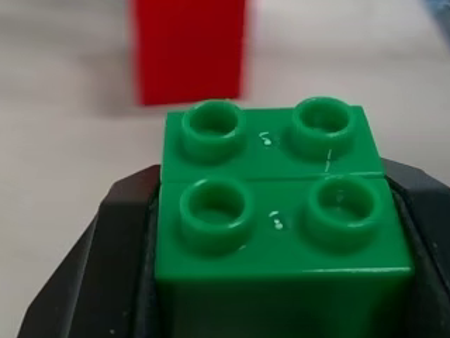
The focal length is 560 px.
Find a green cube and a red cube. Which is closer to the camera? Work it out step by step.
Green cube: at (272, 241), depth ≈ 7.0 cm
Red cube: at (187, 9), depth ≈ 13.7 cm
Comparison: 7.0 < 13.7
Closer: green cube
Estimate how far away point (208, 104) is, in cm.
8.6
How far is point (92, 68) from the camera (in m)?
0.165
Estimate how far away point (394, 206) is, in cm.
7.6
